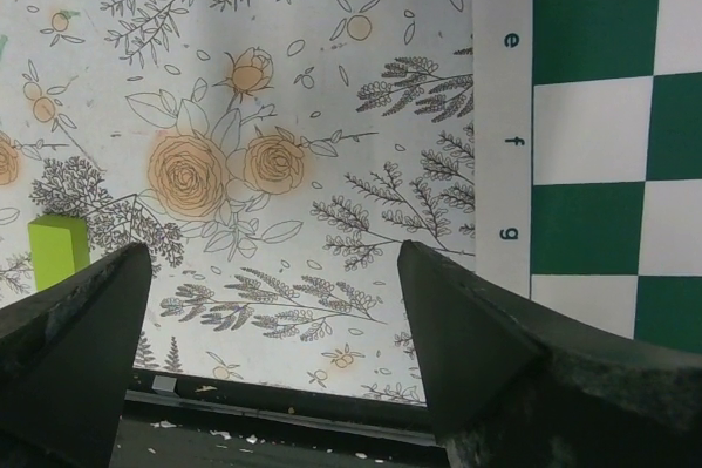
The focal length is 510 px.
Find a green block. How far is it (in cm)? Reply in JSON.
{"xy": [59, 232], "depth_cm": 24.3}
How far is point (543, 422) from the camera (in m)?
0.070
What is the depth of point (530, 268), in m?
0.200
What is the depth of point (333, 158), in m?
0.209
